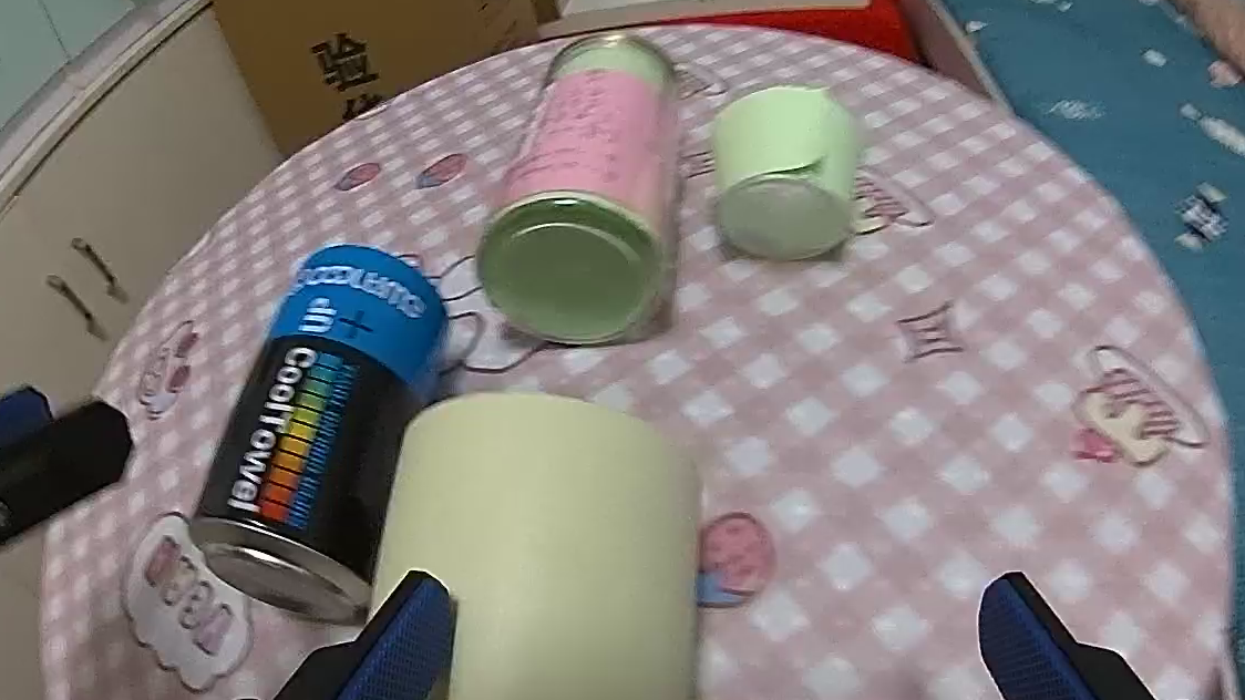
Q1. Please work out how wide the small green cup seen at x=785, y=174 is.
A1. 5.2 cm

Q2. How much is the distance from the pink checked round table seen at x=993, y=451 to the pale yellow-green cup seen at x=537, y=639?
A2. 15.3 cm

